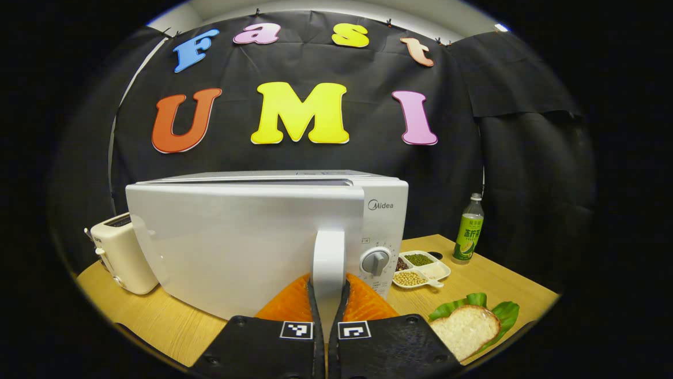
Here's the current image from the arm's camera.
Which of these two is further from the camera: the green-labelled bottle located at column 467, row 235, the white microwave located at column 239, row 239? green-labelled bottle
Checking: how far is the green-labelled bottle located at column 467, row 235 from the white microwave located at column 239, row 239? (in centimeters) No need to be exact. 46
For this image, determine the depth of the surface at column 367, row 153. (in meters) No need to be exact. 0.63
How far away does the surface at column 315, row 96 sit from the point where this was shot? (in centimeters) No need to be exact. 60
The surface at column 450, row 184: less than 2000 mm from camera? yes
